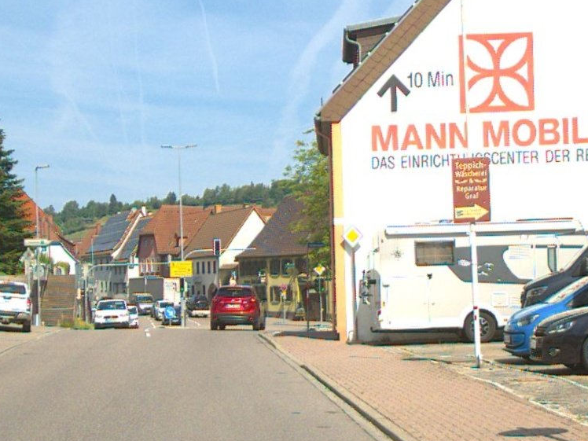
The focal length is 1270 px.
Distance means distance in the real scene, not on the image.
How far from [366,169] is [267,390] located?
50.7 feet

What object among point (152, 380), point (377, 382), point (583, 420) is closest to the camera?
point (583, 420)

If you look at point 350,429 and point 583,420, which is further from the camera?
point 350,429

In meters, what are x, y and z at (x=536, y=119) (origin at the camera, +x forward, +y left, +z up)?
(33.33, -6.29, 2.48)

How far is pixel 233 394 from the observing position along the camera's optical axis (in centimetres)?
1849

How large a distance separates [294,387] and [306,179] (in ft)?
130

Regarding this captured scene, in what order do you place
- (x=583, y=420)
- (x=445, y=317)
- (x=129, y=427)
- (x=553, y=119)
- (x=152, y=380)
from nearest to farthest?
(x=583, y=420)
(x=129, y=427)
(x=152, y=380)
(x=445, y=317)
(x=553, y=119)

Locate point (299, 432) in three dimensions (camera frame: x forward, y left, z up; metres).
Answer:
(13.63, -0.06, -2.19)

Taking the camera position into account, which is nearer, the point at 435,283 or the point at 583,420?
the point at 583,420

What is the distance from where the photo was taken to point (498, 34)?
34.0 meters

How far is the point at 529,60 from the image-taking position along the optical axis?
3342cm

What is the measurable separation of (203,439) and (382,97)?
22136 millimetres

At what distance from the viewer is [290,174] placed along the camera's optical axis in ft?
198

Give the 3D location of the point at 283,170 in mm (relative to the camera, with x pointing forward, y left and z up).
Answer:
(59643, 503, 2249)

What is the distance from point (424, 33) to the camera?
1343 inches

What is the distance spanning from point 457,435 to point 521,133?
21646 millimetres

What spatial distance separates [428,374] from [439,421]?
18.3 feet

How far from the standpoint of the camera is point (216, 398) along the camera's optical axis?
698 inches

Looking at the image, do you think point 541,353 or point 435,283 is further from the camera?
point 435,283

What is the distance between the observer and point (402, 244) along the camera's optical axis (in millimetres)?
30378

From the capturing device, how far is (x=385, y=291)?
30.4 metres

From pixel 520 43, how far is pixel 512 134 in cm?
224

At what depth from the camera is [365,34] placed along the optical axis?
36064 mm
